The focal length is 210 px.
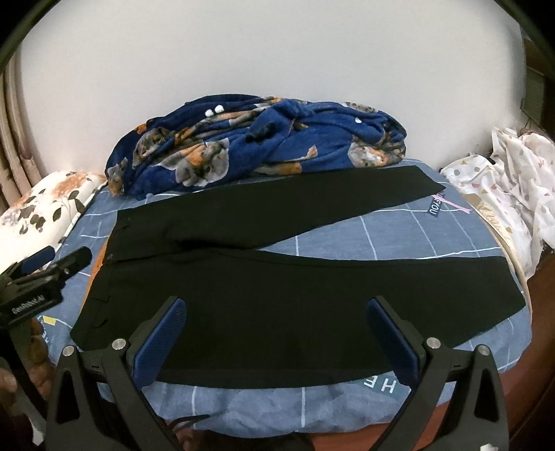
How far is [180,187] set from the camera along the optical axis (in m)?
0.468

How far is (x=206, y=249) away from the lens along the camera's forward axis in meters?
0.330

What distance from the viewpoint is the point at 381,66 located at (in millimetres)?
429

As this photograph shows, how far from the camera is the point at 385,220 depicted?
37.1cm

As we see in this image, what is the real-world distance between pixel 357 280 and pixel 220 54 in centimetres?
62.4

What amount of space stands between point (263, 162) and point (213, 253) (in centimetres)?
23.8

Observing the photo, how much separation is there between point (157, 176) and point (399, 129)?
69.3cm

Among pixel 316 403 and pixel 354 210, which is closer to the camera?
pixel 316 403

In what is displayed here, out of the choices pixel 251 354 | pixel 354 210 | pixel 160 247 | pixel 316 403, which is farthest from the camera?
pixel 354 210

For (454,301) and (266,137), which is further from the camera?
(266,137)

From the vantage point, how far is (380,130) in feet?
1.629

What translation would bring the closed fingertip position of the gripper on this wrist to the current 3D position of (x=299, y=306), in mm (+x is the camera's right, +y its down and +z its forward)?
(27, 56, 129)

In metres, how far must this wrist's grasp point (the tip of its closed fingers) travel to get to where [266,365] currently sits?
0.138

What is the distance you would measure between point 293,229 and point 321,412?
0.926 feet

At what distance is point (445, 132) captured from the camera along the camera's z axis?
562 millimetres

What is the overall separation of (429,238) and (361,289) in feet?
0.636

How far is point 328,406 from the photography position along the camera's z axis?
0.171m

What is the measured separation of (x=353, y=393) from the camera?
0.177 metres

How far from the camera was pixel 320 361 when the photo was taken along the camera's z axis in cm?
20.7

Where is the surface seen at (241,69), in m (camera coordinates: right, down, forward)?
(-0.096, -0.444, 0.451)

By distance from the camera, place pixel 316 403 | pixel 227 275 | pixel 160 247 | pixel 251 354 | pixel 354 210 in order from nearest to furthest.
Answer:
pixel 316 403 < pixel 251 354 < pixel 227 275 < pixel 160 247 < pixel 354 210

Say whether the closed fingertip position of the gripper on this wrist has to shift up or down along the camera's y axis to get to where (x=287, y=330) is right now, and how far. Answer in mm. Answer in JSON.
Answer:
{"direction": "down", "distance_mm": 79}

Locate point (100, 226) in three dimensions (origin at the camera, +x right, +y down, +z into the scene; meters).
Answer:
(-0.465, -0.019, 0.421)

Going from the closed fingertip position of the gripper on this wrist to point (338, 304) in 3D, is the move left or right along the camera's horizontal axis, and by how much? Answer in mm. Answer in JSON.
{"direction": "right", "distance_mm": 77}

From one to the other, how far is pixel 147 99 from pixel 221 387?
2.409 ft

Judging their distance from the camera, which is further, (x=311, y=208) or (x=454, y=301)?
(x=311, y=208)

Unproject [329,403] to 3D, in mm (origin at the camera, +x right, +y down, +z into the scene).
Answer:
(57, 185, 173)
